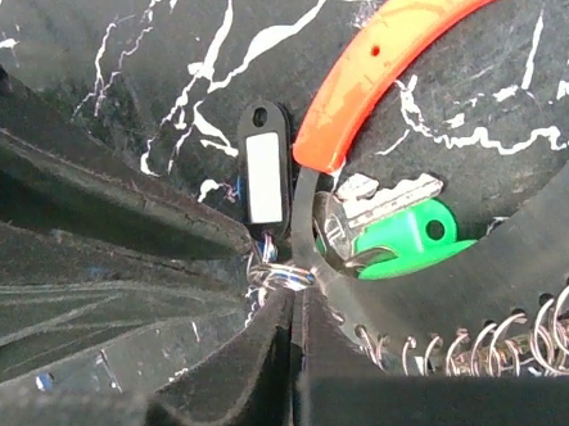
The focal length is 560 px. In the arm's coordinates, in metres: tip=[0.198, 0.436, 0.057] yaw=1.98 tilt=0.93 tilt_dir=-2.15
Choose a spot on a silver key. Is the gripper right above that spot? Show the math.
Silver key: pixel (360, 204)
Going straight down, the gripper lands at: (351, 278)
Offset right in the image ≈ 0.000 m
Offset up in the image ≈ 0.022 m
Image right, in the arm's axes = (cos(yaw), sin(yaw)) = (cos(1.98), sin(1.98)) = (-0.398, 0.917)
Image up, in the arm's axes = (-sin(yaw), cos(yaw)) = (-0.917, -0.398)
Move = offset right × image right + offset up × image up = 0.000 × (-0.398, 0.917) + 0.022 × (-0.917, -0.398) = (-0.020, -0.009) m
Goal = tip + move = (0.198, 0.436) + (-0.020, -0.009) = (0.178, 0.427) m
Length of the move = √((-0.020)² + (-0.009)²) = 0.022 m
Lined up (within 0.02 m)? 0.022 ≥ 0.02, so no
